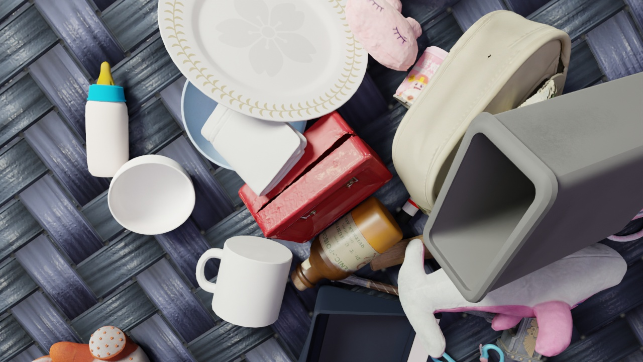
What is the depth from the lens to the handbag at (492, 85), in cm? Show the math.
Edge pixels: (403, 184), (567, 33)
True size across the view ≈ 25.6 cm
Size in the image = √((567 − 403)² + (184 − 33)²) = 223 px
Focal length ≈ 460 px
Distance from the camera = focal length × true size / size in the image = 460 × 25.6 / 223 = 52.8 cm
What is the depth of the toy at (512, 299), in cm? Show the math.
Edge pixels: (398, 271), (623, 277)
True size across the view ≈ 28.1 cm
Size in the image = √((623 − 398)² + (277 − 271)²) = 225 px
Distance from the camera = focal length × true size / size in the image = 460 × 28.1 / 225 = 57.4 cm
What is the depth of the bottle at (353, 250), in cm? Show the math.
Edge pixels: (294, 285), (392, 215)
True size across the view ≈ 16.0 cm
Size in the image = √((392 − 294)² + (285 − 215)²) = 120 px
Distance from the camera = focal length × true size / size in the image = 460 × 16.0 / 120 = 61.3 cm
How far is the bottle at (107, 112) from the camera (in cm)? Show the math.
Edge pixels: (105, 61), (108, 177)
True size across the view ≈ 15.0 cm
Size in the image = √((108 − 105)² + (177 − 61)²) = 116 px
Distance from the camera = focal length × true size / size in the image = 460 × 15.0 / 116 = 59.5 cm
